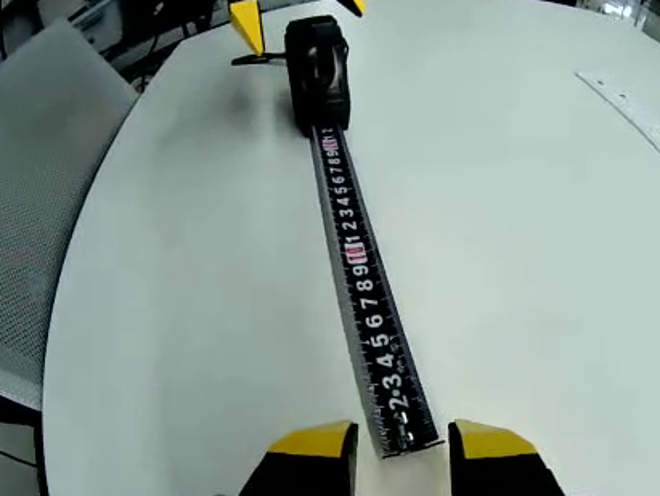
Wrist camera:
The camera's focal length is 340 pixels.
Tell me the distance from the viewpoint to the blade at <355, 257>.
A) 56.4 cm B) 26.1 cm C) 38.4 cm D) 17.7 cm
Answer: D)
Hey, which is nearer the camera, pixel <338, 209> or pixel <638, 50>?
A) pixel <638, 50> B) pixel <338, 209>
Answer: B)
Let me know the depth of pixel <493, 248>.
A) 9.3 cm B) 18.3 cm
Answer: B)
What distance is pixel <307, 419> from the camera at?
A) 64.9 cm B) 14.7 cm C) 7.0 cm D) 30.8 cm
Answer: B)
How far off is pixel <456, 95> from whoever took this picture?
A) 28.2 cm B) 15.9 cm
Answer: A)
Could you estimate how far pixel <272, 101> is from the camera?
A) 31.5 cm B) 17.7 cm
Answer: A)
